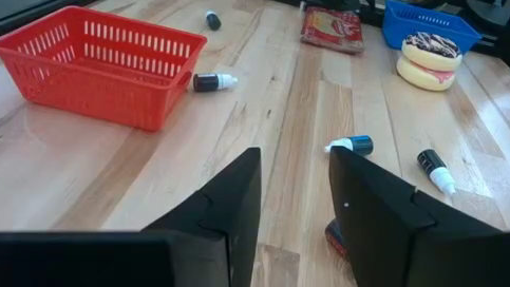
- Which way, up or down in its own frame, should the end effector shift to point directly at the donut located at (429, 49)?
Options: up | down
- down
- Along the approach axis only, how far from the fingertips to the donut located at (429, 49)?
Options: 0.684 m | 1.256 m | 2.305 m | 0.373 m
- 0.373 m
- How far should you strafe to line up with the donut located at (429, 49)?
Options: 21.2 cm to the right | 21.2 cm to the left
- 21.2 cm to the right
